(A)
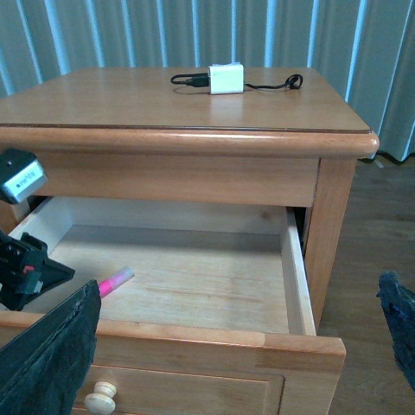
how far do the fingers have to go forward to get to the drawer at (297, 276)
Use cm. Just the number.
19.7

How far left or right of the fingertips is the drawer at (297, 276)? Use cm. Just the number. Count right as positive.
+8.3

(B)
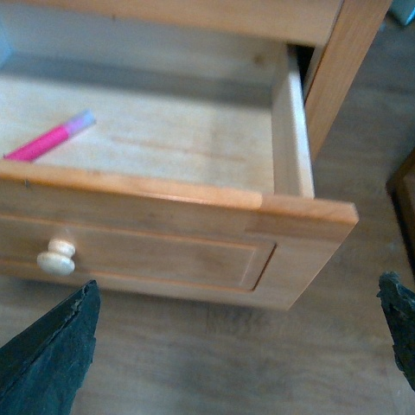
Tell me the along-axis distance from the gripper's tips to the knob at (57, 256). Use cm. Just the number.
10.6

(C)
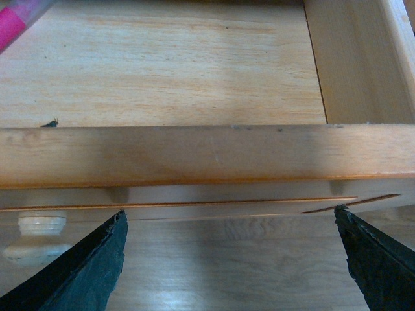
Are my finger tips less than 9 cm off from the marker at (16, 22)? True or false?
False.

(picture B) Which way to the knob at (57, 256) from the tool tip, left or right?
left

